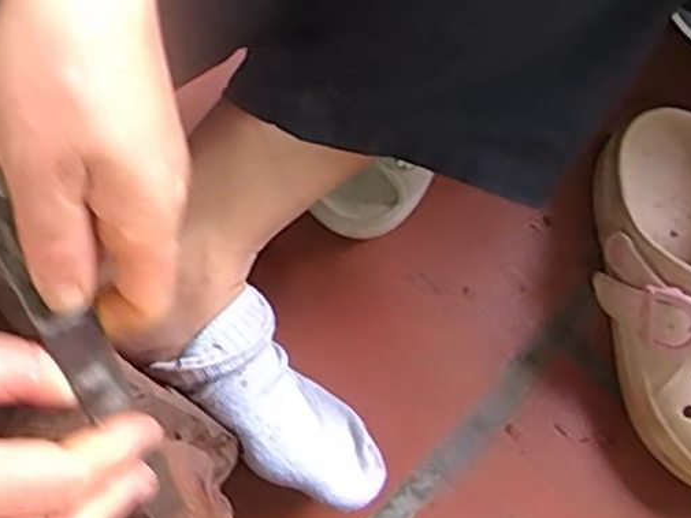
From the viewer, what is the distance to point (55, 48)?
20.8 centimetres

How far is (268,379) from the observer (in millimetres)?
423

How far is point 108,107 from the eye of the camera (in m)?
0.222

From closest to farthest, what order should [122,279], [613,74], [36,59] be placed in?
[36,59] → [122,279] → [613,74]

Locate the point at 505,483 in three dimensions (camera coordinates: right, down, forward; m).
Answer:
(0.098, 0.138, 0.489)

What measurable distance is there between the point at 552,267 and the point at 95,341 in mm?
349

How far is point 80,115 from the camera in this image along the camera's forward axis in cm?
21.3

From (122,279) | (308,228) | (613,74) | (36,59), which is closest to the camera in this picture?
(36,59)

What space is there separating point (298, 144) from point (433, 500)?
248mm

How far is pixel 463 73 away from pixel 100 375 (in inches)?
8.47

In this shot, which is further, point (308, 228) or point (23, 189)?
point (308, 228)

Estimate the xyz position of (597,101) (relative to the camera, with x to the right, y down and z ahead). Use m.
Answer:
(0.124, -0.078, 0.394)

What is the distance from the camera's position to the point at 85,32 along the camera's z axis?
214 millimetres

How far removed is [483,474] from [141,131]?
344mm

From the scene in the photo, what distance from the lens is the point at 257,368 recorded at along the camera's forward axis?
1.372 feet

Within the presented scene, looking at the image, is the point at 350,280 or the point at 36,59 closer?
the point at 36,59

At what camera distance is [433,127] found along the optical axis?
15.04 inches

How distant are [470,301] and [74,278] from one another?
0.321 metres

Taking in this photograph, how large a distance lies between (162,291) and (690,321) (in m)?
0.317

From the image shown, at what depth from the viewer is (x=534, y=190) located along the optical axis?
0.402 metres

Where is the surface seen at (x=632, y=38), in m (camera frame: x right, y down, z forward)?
(0.137, -0.105, 0.381)

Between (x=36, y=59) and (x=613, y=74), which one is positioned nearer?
(x=36, y=59)

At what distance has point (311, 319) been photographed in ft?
1.680
